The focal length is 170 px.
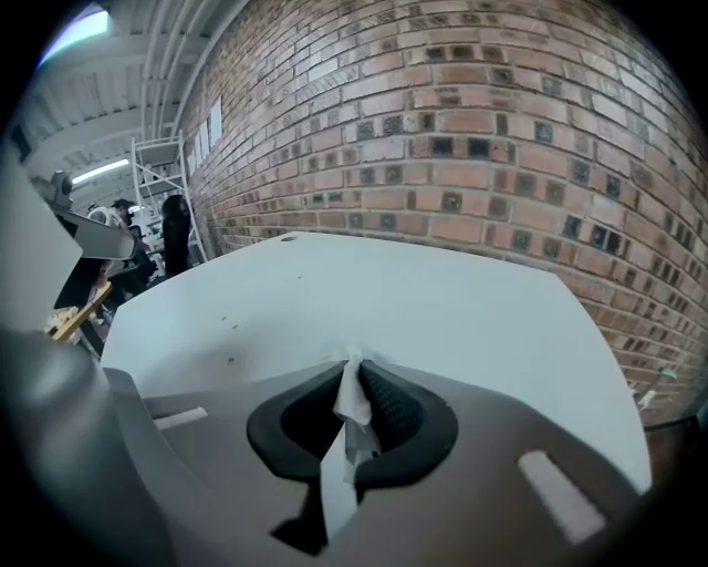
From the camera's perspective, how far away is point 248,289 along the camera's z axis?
23.5 centimetres

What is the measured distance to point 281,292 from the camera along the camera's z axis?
224mm

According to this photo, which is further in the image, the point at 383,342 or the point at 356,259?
the point at 356,259

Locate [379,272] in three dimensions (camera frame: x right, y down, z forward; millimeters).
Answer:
(39, -11, 265)

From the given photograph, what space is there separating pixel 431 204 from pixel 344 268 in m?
0.257

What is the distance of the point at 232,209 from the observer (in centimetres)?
86.2

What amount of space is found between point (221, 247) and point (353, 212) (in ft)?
4.703

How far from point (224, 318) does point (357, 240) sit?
352 millimetres

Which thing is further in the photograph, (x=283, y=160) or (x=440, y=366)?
(x=283, y=160)

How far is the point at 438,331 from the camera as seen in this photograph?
0.150 metres

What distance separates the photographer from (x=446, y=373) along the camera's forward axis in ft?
0.361

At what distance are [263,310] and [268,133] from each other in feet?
2.361

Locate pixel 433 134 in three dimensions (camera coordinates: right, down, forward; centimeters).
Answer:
(16.7, -31.5, 27.4)

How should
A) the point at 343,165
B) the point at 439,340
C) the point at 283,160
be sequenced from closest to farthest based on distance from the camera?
1. the point at 439,340
2. the point at 343,165
3. the point at 283,160

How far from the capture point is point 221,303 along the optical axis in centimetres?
20.2

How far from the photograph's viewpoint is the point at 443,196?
0.327 metres

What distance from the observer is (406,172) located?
343 millimetres
